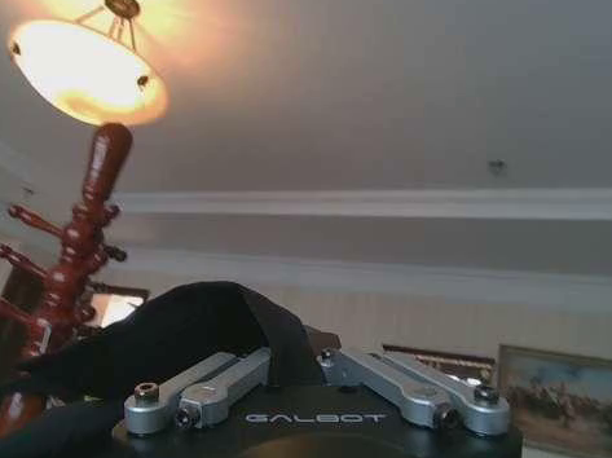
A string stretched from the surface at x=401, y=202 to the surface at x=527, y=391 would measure 1.49 metres.
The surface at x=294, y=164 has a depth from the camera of 2.97 metres.
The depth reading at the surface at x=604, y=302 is 3.36 metres.
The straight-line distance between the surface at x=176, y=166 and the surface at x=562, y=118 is 2.22 metres.
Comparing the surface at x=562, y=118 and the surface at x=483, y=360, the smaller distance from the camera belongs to the surface at x=562, y=118.
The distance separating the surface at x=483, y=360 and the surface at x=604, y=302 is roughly 0.85 metres.
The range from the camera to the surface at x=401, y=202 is 3.04 metres.
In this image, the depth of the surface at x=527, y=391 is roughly 3.31 metres.
